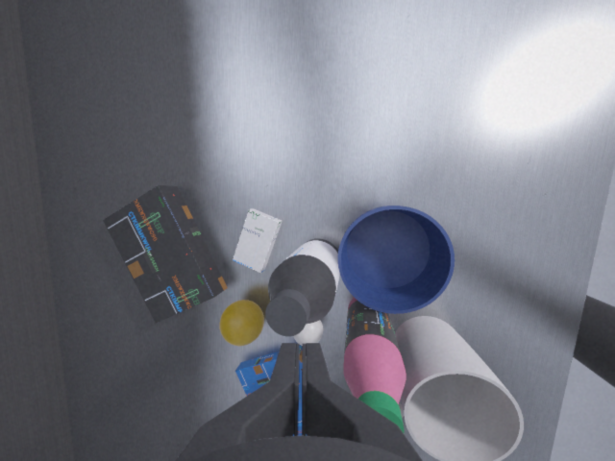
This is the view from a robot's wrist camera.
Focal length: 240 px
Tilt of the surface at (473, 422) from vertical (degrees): 2
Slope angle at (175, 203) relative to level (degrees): 90
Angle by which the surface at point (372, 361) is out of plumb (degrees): 21
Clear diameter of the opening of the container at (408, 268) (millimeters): 104
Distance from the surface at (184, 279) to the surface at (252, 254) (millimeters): 98
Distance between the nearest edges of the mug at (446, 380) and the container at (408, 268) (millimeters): 33
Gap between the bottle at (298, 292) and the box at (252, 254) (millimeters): 33
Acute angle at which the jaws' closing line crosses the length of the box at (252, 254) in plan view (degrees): 70
